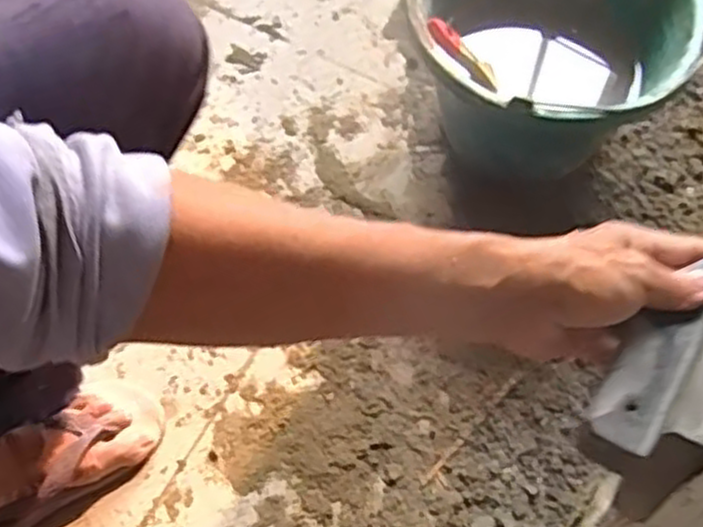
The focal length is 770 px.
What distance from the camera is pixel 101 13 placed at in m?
0.441

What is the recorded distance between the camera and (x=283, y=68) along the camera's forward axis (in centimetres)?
94.0

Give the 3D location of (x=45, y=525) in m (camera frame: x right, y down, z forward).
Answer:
(-0.278, 0.238, 0.682)

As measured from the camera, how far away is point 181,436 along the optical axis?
28.72 inches

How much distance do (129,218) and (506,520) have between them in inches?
19.74

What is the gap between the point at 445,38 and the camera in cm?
74.1

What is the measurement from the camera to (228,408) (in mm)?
743

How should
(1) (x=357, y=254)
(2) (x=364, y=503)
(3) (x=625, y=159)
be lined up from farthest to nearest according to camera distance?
(3) (x=625, y=159), (2) (x=364, y=503), (1) (x=357, y=254)

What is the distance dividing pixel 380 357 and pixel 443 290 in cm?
39.6

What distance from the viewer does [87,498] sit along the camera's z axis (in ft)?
2.294

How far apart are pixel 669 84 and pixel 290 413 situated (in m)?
0.452

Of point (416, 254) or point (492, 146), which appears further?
point (492, 146)

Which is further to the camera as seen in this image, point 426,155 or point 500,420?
point 426,155

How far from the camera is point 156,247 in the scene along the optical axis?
0.319 metres

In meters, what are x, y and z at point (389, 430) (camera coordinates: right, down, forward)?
(0.036, 0.160, 0.726)

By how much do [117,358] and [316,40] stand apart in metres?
0.451

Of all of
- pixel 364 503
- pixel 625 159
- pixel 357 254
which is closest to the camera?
pixel 357 254

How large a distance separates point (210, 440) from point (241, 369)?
0.252 feet

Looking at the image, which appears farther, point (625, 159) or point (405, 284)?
point (625, 159)

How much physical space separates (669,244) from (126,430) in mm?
504

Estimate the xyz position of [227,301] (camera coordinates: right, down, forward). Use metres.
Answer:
(-0.056, 0.018, 0.353)

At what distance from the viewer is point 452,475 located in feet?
2.316

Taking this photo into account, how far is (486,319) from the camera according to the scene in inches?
15.64
